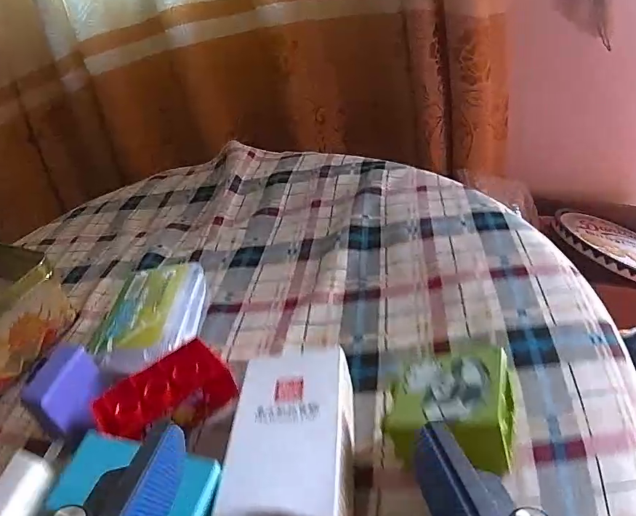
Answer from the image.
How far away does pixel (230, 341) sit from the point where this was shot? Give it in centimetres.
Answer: 23.4
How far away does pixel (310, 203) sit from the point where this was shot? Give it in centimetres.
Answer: 34.1
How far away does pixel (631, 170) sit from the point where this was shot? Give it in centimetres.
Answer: 71.8
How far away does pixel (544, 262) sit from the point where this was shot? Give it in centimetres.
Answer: 22.5
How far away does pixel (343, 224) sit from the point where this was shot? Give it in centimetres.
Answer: 30.0
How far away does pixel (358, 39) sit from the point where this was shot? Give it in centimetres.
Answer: 59.8
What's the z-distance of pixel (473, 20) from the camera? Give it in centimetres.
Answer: 49.3
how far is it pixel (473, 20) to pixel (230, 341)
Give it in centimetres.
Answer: 50.5
